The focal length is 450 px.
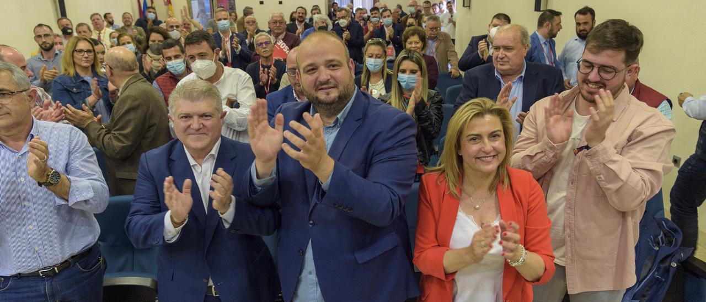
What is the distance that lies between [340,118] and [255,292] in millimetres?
828

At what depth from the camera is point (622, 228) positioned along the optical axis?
5.74 ft

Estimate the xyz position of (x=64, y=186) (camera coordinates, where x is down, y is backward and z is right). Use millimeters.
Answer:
(138, -1735, -1123)

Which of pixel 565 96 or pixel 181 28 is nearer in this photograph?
pixel 565 96

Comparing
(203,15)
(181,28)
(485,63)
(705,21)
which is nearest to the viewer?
(705,21)

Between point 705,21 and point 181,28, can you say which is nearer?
point 705,21

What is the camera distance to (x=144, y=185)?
5.76ft

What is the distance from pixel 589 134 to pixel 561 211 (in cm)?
39

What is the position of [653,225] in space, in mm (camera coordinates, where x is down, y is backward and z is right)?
(346, -2080, 1400)

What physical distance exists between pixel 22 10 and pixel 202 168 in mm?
9006

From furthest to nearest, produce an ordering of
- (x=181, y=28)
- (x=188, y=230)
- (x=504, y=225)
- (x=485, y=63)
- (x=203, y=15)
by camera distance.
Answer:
1. (x=203, y=15)
2. (x=181, y=28)
3. (x=485, y=63)
4. (x=188, y=230)
5. (x=504, y=225)

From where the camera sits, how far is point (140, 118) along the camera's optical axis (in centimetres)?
283

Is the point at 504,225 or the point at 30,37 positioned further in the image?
the point at 30,37

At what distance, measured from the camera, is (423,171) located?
2.97 meters

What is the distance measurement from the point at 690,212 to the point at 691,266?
1209mm

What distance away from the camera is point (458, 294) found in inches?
67.7

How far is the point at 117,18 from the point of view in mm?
13234

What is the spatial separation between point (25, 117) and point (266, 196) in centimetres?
112

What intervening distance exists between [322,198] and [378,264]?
345 millimetres

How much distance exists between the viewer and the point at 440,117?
304cm

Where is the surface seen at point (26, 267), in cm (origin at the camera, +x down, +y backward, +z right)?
(46, -178, -130)

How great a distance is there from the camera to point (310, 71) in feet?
5.05

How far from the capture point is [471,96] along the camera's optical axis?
308 centimetres
